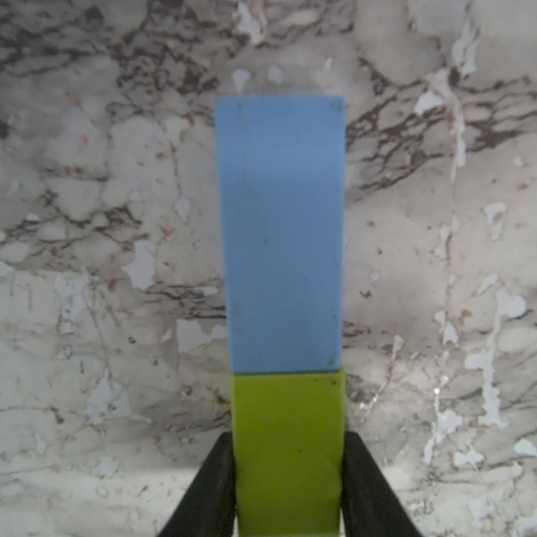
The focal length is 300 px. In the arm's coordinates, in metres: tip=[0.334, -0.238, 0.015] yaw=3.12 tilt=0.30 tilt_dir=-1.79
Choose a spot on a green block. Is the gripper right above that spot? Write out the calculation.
Green block: pixel (288, 442)
Where the gripper would land: (285, 444)
Offset right in the picture ≈ 0.000 m
Offset up in the picture ≈ 0.012 m
Picture right, in the arm's axes = (cos(yaw), sin(yaw)) = (cos(3.12), sin(3.12)) = (-1.000, 0.022)
Picture up, in the arm's axes = (-sin(yaw), cos(yaw)) = (-0.022, -1.000)
Move = offset right · picture right + offset up · picture up = 0.000 · (-1.000, 0.022) + 0.012 · (-0.022, -1.000) = (0.000, -0.012) m
Target = tip + move = (0.334, -0.238) + (0.000, -0.012) = (0.334, -0.250) m
Distance to move = √(0.000² + (-0.012)²) = 0.012 m
Lined up (within 0.02 m)? 0.012 < 0.02, so yes
